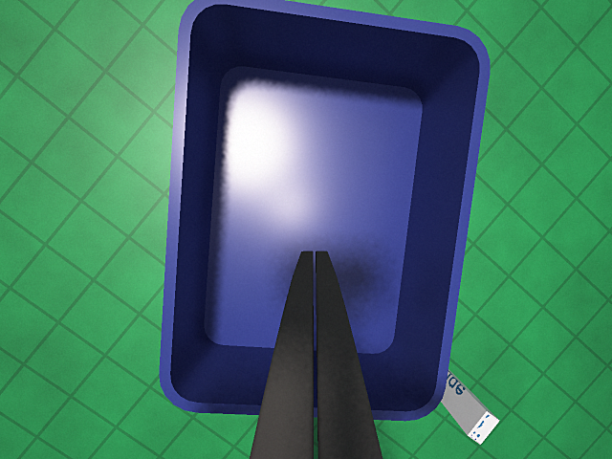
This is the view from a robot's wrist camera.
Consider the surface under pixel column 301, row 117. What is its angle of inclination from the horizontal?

Roughly 0 degrees

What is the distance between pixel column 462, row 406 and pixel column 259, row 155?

Roughly 8 inches

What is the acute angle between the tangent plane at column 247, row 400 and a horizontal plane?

Roughly 88 degrees

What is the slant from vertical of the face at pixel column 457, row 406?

Roughly 0 degrees

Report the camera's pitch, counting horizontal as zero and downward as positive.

Roughly 84 degrees

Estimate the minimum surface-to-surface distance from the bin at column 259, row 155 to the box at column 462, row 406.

Roughly 1 inch

